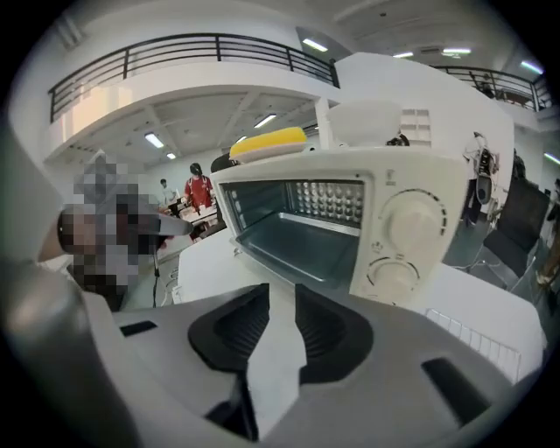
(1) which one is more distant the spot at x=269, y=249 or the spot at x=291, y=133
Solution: the spot at x=269, y=249
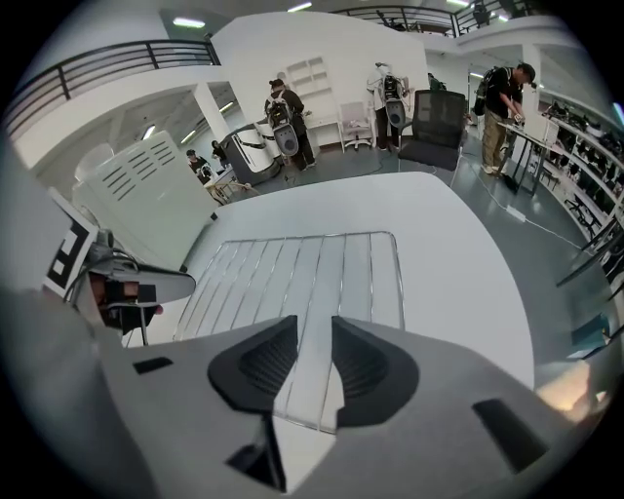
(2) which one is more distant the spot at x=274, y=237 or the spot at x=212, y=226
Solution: the spot at x=212, y=226
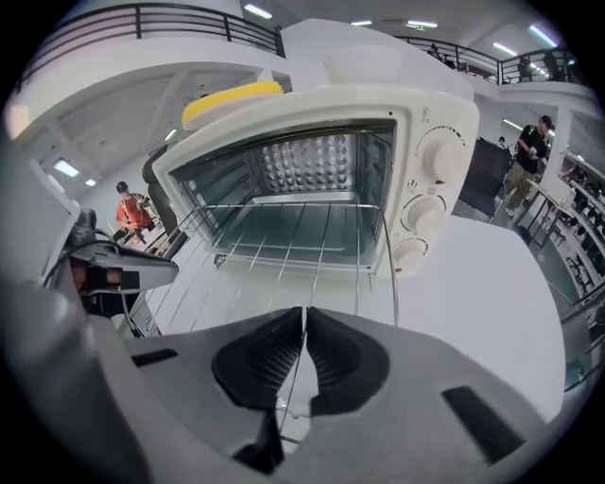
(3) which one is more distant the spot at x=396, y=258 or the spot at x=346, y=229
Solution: the spot at x=346, y=229
